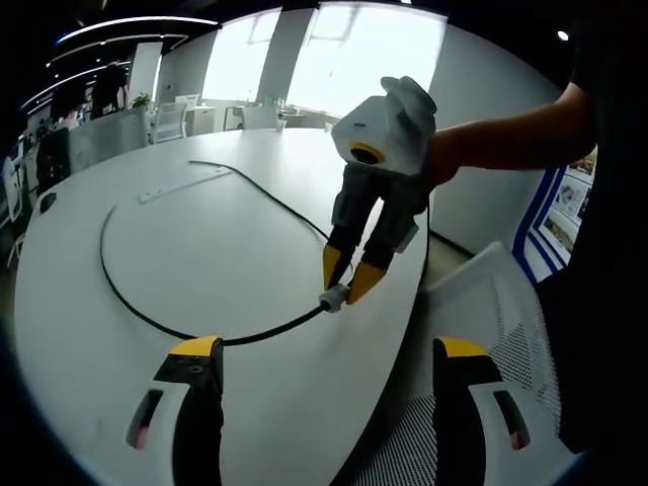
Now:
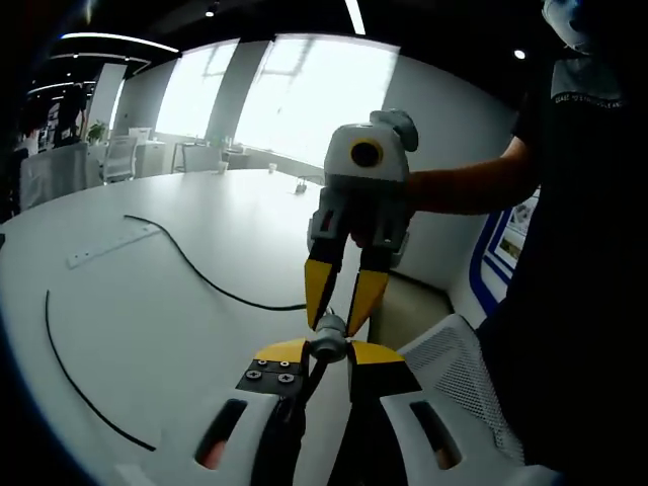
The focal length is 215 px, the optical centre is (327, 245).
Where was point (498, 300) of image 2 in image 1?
[539, 279]
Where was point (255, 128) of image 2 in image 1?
[308, 90]
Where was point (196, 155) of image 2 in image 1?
[254, 114]
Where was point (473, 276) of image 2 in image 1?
[516, 251]
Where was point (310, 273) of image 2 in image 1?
moved
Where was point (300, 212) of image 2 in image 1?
hidden
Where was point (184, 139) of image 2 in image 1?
[235, 103]
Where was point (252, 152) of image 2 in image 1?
[306, 113]
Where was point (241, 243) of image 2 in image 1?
[310, 183]
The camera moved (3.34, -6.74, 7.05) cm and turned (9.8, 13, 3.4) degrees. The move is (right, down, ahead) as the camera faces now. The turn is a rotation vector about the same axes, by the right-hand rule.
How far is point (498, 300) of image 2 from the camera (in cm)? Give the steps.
In image 1: (539, 279)
Lens distortion: too large to triangulate
Estimated depth ≈ 130.7 cm
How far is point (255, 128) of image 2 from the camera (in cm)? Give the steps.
In image 1: (308, 90)
Lens distortion: too large to triangulate
Estimated depth ≈ 261.1 cm
